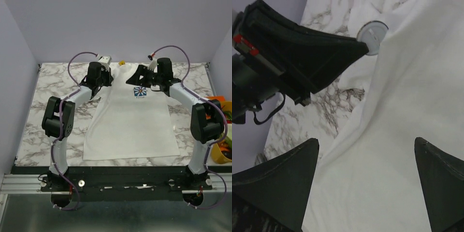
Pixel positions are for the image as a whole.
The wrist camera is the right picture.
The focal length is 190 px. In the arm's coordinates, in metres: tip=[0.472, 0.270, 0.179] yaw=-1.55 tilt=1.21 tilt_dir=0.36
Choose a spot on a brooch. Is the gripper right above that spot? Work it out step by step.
Brooch: pixel (372, 32)
Where the gripper would land: (442, 147)
Offset right in the image ~ -0.024 m
Offset up in the image ~ 0.130 m
Image right, in the arm's axes = (cos(yaw), sin(yaw)) = (cos(-1.55), sin(-1.55)) = (0.021, -1.000)
Image up, in the arm's axes = (-sin(yaw), cos(yaw)) = (1.000, 0.021)
Move = offset right * image right + offset up * image up = -0.024 * (0.021, -1.000) + 0.130 * (1.000, 0.021) = (0.129, 0.027) m
New position = tip + move = (0.472, 0.270) + (0.129, 0.027) = (0.601, 0.297) m
Distance to move = sqrt(0.129**2 + 0.027**2) = 0.132 m
Lined up (within 0.02 m)? 0.132 >= 0.02, so no
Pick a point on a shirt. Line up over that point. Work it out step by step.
Shirt: pixel (425, 97)
Where the gripper would land: (442, 147)
Offset right in the image ~ -0.019 m
Offset up in the image ~ 0.077 m
Image right, in the arm's axes = (cos(yaw), sin(yaw)) = (cos(-1.55), sin(-1.55)) = (0.021, -1.000)
Image up, in the arm's axes = (-sin(yaw), cos(yaw)) = (1.000, 0.021)
Move = offset right * image right + offset up * image up = -0.019 * (0.021, -1.000) + 0.077 * (1.000, 0.021) = (0.077, 0.021) m
New position = tip + move = (0.472, 0.270) + (0.077, 0.021) = (0.549, 0.291) m
Distance to move = sqrt(0.077**2 + 0.021**2) = 0.080 m
Already lined up (within 0.02 m)? 0.080 >= 0.02, so no
